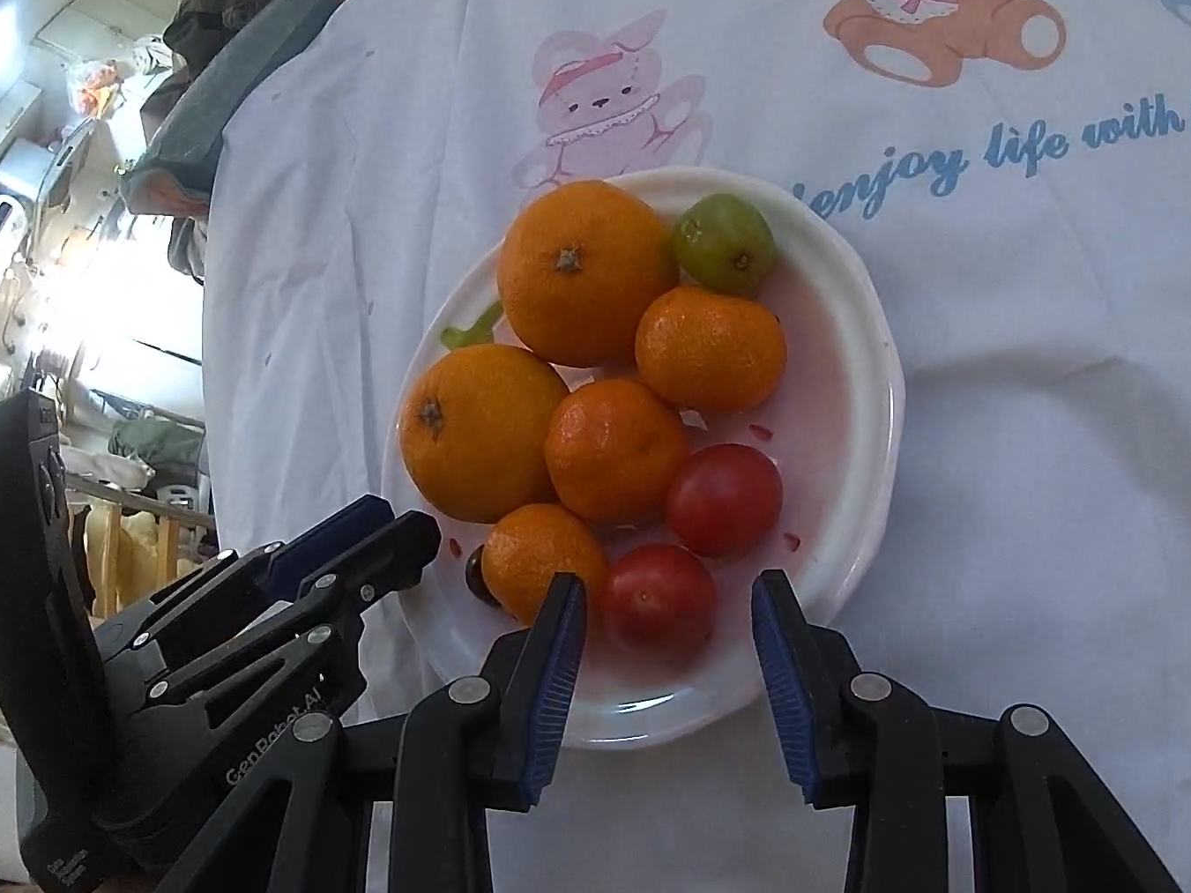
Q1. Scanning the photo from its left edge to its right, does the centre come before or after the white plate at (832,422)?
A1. before

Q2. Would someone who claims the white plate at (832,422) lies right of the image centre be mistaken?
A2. no

